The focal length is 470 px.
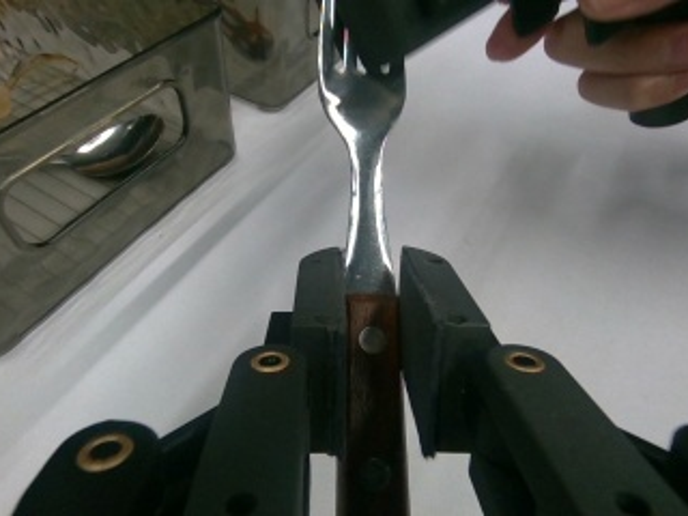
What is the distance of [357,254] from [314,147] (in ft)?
0.570

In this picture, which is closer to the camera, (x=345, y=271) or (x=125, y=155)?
(x=345, y=271)

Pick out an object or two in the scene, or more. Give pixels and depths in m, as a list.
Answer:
- spoon (110, 147): 0.210 m
- fork (364, 162): 0.115 m

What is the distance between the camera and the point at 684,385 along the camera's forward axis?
0.606 feet

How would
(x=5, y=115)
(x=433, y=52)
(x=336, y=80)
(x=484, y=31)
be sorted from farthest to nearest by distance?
(x=484, y=31)
(x=433, y=52)
(x=5, y=115)
(x=336, y=80)

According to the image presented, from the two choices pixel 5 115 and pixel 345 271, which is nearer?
pixel 345 271

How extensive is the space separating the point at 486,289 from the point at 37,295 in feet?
0.596

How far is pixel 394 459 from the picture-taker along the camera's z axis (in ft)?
0.250

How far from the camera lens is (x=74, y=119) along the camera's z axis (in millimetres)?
152

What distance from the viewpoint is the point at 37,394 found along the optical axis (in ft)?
0.533

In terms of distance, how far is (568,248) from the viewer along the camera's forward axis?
226 millimetres

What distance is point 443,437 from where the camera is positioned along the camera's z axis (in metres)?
0.074

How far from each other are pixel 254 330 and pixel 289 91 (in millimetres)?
159

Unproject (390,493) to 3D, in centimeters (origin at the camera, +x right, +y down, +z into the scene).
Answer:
(0.7, 3.8, 7.4)

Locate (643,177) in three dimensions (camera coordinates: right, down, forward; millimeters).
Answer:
(167, -45, 263)

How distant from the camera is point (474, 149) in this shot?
0.881 ft

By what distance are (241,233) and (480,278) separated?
11.1 cm

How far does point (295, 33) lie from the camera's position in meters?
0.258
